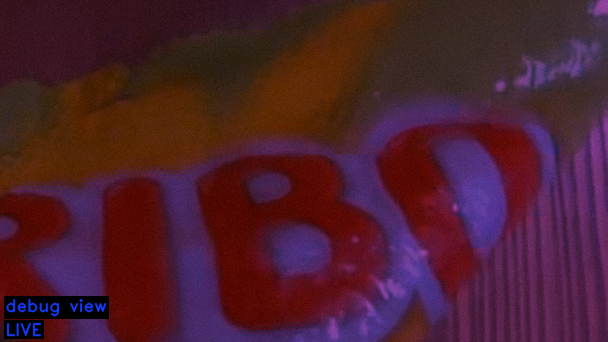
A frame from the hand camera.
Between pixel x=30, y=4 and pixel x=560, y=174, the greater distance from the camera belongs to pixel x=560, y=174.
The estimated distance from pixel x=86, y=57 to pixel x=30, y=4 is 31 mm.
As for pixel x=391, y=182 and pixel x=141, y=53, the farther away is pixel x=141, y=53.
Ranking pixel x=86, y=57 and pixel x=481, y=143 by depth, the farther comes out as pixel x=86, y=57.
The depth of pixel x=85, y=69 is 230 mm.
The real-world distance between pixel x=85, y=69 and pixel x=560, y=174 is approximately 192 mm.
